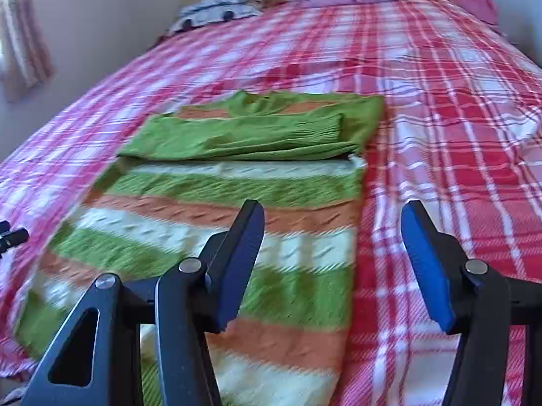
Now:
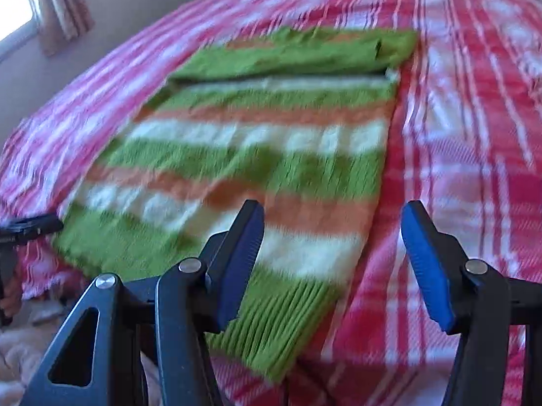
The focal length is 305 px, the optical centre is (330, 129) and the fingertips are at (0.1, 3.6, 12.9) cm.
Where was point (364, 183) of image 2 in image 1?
[332, 308]
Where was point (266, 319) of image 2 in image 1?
out of view
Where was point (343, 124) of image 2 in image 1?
[304, 229]
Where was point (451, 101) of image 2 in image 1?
[426, 192]
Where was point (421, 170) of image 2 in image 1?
[396, 288]
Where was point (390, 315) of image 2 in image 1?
out of view
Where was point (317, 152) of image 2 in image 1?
[276, 266]
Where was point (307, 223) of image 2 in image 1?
[272, 351]
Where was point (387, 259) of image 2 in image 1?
[363, 393]
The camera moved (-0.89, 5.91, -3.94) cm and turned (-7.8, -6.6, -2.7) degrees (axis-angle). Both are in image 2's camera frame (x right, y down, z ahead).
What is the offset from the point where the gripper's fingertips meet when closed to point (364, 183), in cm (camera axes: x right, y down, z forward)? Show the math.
In image 1: (332, 308)
Lens distortion: too large to triangulate
Depth by eye ≈ 25.3 cm
Right of the camera = (x − centre x) × depth / focal length = (364 − 330) × 25.3 / 305 = 2.8 cm
Down from the camera = (y − centre y) × depth / focal length = (183 − 129) × 25.3 / 305 = 4.5 cm
From the fingertips = (right, down, depth) − fingertips = (2.8, 4.5, 25.3) − (0.1, 3.6, 12.9) = (2.7, 0.9, 12.4) cm
Is that point where the fingertips would close? no
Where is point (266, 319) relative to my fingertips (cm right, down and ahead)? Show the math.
In image 1: out of view, so can't triangulate
Depth by eye ≈ 17.3 cm
Right of the camera ≈ -4.3 cm
Down from the camera ≈ 12.8 cm
From the fingertips = (right, down, depth) − fingertips = (-4.3, 12.8, 17.3) − (0.1, 3.6, 12.9) = (-4.4, 9.2, 4.4) cm
Is that point where the fingertips would close? no
